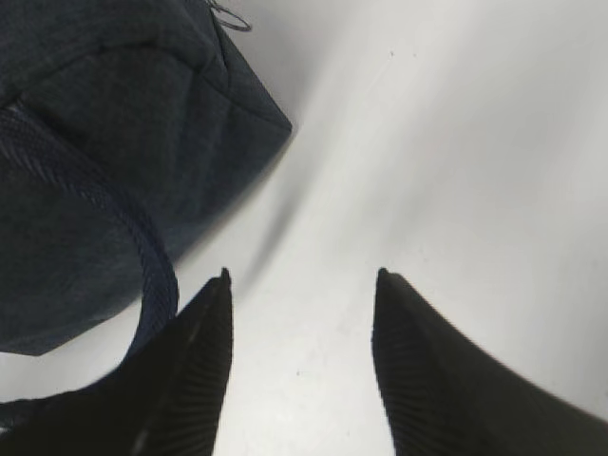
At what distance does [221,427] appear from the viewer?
293 mm

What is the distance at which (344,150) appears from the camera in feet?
0.983

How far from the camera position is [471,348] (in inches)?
3.35

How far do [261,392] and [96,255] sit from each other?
0.481 feet

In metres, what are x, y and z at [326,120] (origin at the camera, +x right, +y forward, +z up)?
(0.013, 0.304, 0.059)

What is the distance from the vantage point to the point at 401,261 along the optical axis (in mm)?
284

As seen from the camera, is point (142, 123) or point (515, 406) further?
point (142, 123)

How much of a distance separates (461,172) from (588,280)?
92 millimetres

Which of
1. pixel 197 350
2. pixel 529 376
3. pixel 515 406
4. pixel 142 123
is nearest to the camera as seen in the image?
pixel 515 406

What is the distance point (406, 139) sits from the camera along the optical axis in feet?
0.960

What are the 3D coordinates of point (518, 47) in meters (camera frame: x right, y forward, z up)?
(0.129, 0.286, 0.099)

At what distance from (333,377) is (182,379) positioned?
0.728 feet

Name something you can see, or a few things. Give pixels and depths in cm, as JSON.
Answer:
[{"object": "bag", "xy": [96, 142], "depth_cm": 15.4}]

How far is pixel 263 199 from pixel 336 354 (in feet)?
0.354

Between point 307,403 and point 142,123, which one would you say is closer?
point 142,123

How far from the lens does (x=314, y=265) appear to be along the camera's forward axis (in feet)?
0.965

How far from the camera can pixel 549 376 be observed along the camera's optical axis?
26.1 cm

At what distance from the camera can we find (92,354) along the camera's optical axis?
316 mm
